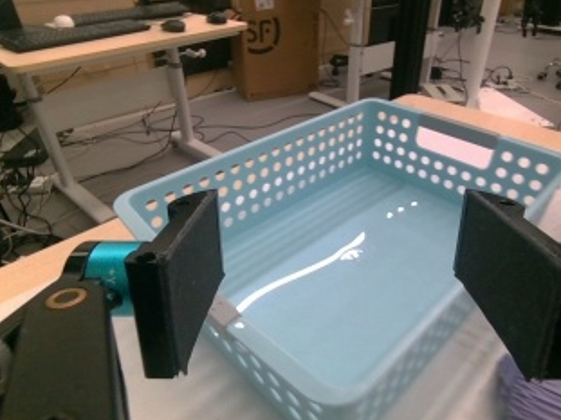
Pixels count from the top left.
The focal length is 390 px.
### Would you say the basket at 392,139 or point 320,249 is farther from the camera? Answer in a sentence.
Between the basket at 392,139 and point 320,249, the more distant from the lens is the basket at 392,139.

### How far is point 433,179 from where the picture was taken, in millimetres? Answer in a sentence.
In this image, the depth of point 433,179 is roughly 397 mm.

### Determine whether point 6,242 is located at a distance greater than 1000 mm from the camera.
yes

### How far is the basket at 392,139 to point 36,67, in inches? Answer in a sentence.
The distance from the basket at 392,139 to point 36,67 is 40.7 in.

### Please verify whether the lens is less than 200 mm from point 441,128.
no

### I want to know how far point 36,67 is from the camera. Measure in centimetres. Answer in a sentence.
Relative to the camera, point 36,67 sits at a depth of 105.9 cm.

